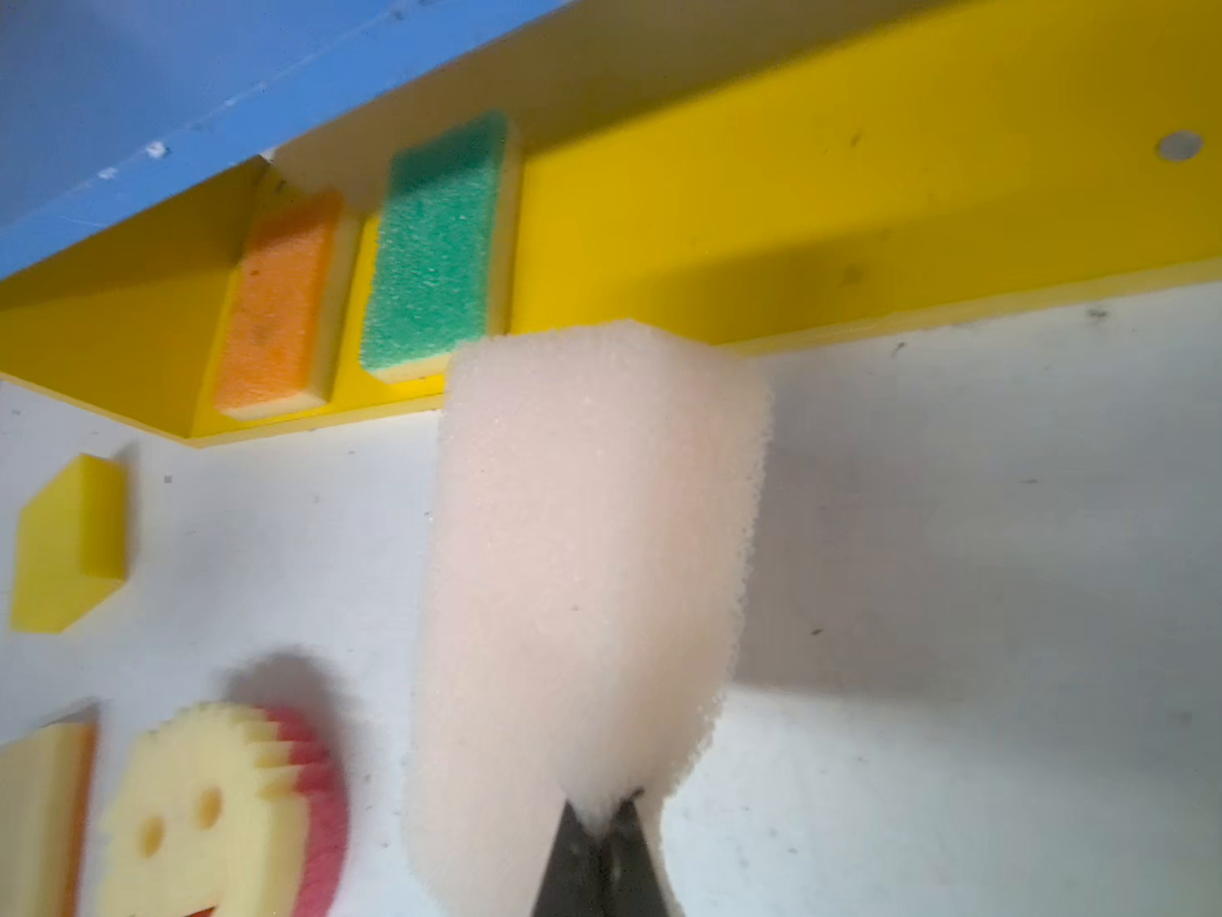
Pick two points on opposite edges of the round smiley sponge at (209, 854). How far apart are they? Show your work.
Physical size ≈ 10.2 cm
Edges: (106, 854), (344, 854)
Size in pixels = 344 - 106 = 238 px
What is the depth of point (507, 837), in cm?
9.6
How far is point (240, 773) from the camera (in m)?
0.217
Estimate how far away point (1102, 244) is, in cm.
16.5
